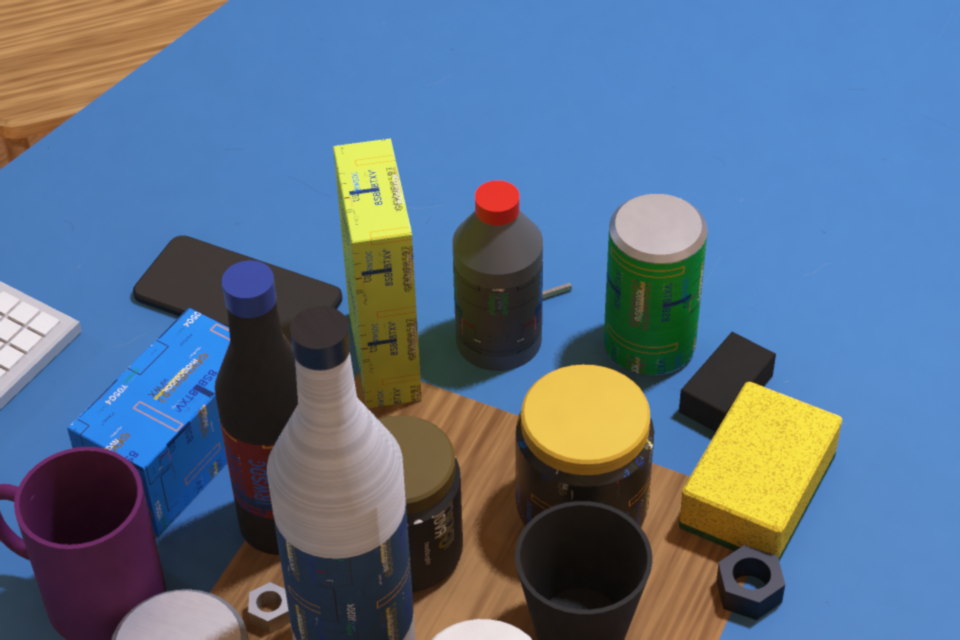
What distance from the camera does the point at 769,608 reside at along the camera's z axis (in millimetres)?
1228

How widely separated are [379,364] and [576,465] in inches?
7.36

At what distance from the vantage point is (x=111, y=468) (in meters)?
1.20

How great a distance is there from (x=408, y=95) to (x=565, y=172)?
15.6cm

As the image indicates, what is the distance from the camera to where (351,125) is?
5.082ft

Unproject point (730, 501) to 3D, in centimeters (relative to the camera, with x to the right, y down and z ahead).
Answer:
(16.1, 11.6, 123.9)

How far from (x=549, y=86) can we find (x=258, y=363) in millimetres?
518

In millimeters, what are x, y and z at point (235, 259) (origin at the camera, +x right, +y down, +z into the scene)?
(-182, -45, 1438)

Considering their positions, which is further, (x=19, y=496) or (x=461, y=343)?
(x=461, y=343)

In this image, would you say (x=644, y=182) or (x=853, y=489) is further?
(x=644, y=182)

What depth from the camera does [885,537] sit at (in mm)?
1269

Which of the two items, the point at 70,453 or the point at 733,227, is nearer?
the point at 70,453

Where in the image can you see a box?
[379,272]

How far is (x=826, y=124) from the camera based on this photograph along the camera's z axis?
5.057 feet

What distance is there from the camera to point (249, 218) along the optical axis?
58.23 inches

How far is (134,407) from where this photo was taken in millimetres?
1259

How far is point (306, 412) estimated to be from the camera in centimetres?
102.8

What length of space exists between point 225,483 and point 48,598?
15.8cm

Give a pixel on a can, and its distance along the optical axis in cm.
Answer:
[654, 283], 129.1 cm
